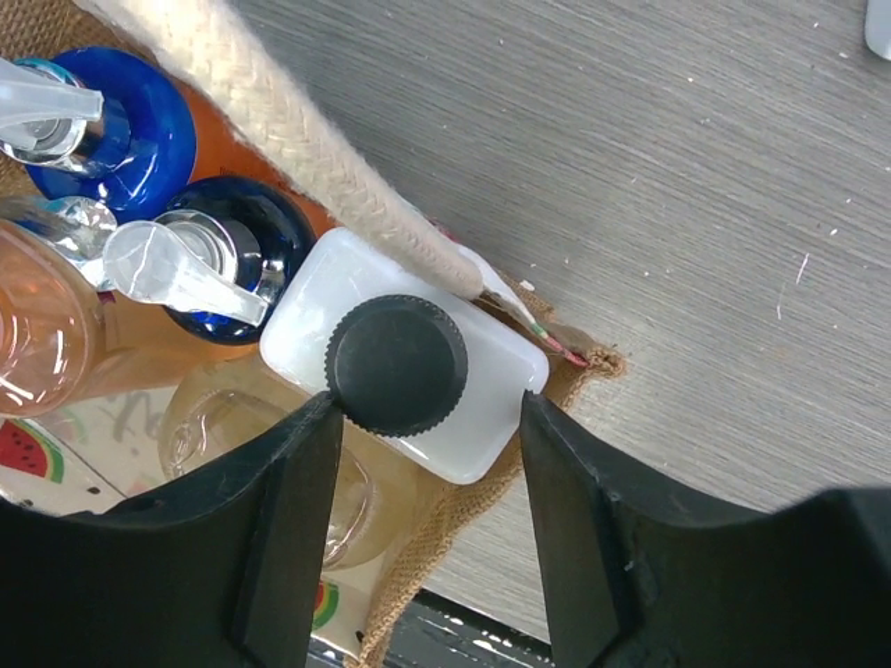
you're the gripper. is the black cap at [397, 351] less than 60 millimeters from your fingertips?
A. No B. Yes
B.
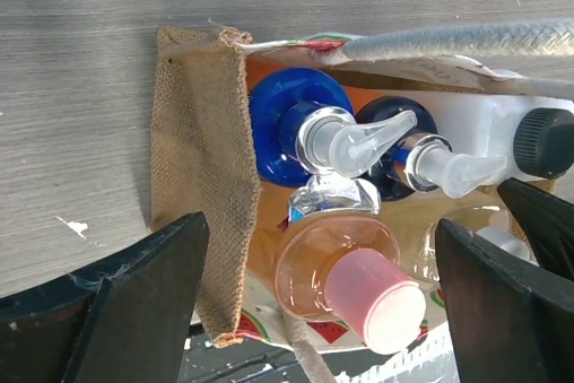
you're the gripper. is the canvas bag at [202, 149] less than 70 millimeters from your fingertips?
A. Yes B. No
B.
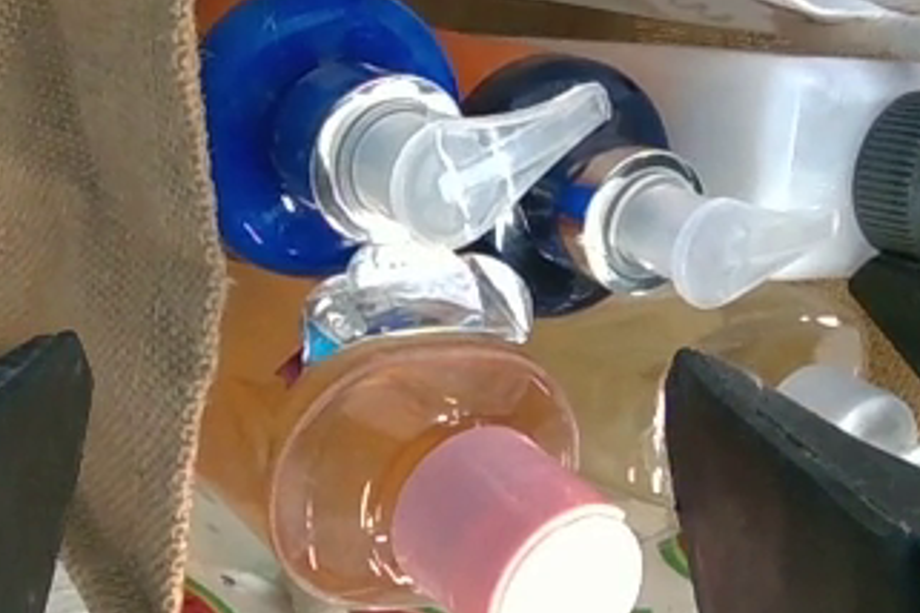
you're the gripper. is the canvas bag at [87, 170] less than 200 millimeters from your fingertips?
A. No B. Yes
B.
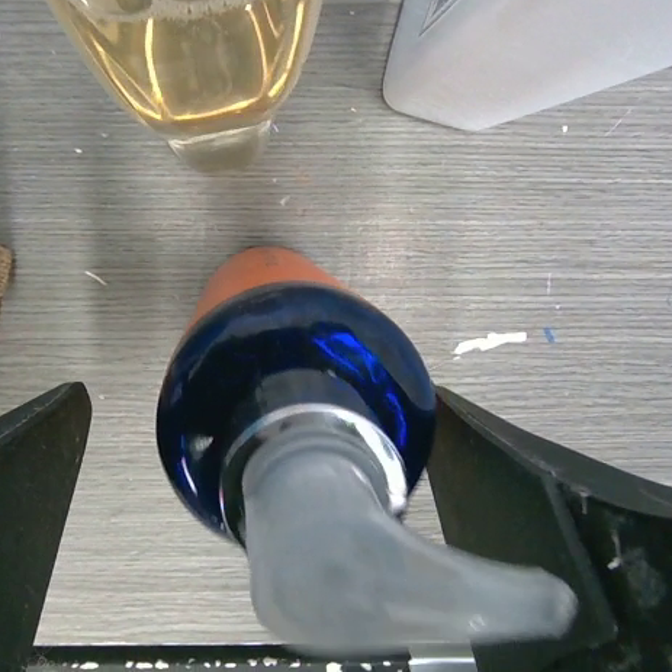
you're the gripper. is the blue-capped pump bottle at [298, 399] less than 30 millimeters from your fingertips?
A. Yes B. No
B.
